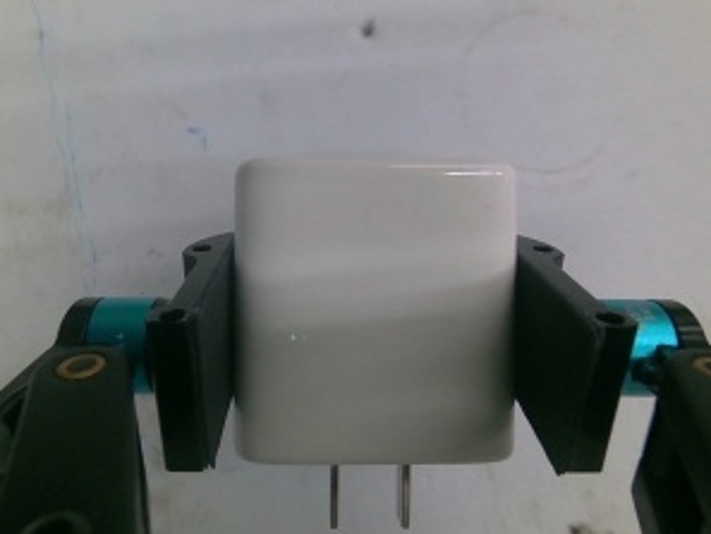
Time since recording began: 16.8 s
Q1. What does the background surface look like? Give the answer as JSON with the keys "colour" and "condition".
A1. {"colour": "whitish grey", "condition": "scuffed, with some dark spots and faint blue marks"}

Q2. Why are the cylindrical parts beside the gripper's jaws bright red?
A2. They aren't red; they are teal blue.

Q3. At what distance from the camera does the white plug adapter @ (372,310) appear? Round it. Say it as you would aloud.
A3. nine centimetres

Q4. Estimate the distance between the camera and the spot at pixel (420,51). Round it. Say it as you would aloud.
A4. sixteen centimetres

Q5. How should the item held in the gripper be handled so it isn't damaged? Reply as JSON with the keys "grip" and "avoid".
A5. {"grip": "hold it firmly but gently by the sides of its body", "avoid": "pressing on or bending the thin metal prongs"}

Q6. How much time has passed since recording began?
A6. 16.8 seconds have passed since recording began.

